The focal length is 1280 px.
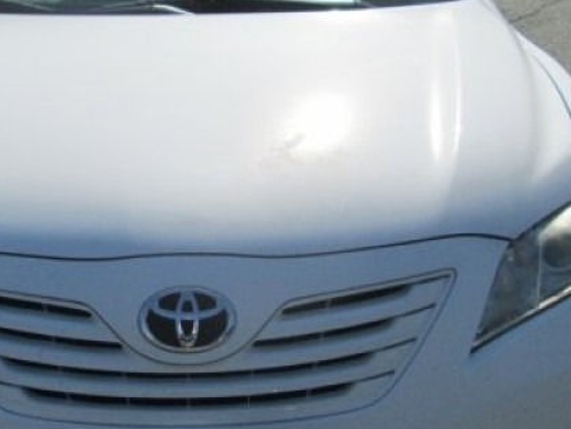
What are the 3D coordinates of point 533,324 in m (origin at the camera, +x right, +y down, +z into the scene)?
(0.45, 0.20, 2.38)

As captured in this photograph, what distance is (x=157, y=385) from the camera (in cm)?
219

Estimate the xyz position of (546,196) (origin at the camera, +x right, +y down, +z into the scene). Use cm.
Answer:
(50, -3, 252)

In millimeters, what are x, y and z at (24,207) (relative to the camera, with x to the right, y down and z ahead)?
(-478, -13, 2315)

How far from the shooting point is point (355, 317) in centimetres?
224

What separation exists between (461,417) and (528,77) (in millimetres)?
996

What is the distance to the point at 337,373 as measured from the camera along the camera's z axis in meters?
2.24

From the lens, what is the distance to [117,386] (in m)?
2.19

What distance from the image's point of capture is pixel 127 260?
224 cm

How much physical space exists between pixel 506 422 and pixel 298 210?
53 centimetres

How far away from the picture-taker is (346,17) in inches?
129

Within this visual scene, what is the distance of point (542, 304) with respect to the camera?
2411 millimetres

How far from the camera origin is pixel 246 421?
7.20 ft

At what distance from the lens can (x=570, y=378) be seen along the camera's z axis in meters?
2.39
